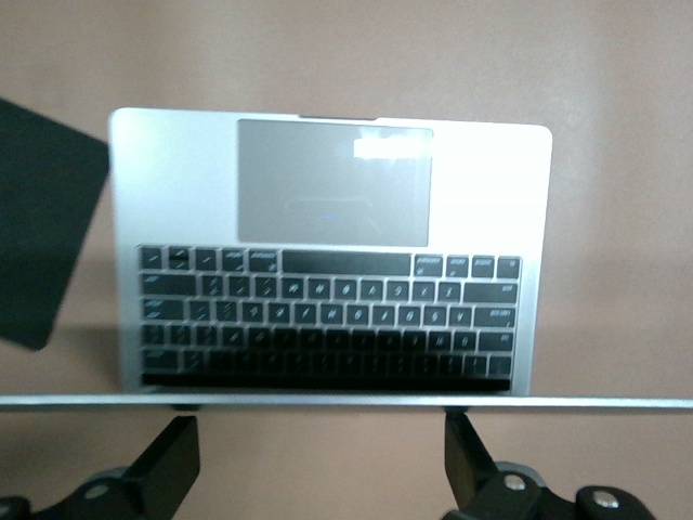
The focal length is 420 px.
[INFO] the silver laptop offset above or below gripper aim (wrist camera): 5.7 centimetres up
[INFO] required lateral move for the silver laptop: left
